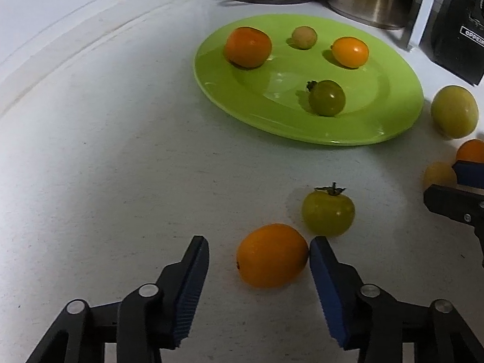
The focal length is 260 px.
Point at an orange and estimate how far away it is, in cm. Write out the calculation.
Pixel: (272, 255)
Edges: (239, 272), (304, 239)
Size in the image = sqrt((304 - 239)**2 + (272 - 239)**2) = 73 px
Physical size ~ 3.5 cm
Depth = focal length * physical size / size in the image = 260 * 3.5 / 73 = 12.5 cm
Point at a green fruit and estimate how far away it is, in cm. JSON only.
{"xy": [454, 110], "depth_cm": 16.9}
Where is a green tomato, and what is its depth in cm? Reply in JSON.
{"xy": [328, 212], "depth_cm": 13.0}
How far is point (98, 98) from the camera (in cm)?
21.7
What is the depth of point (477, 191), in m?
0.161
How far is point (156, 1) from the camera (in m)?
0.347
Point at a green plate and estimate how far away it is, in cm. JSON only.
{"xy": [267, 97], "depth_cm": 20.5}
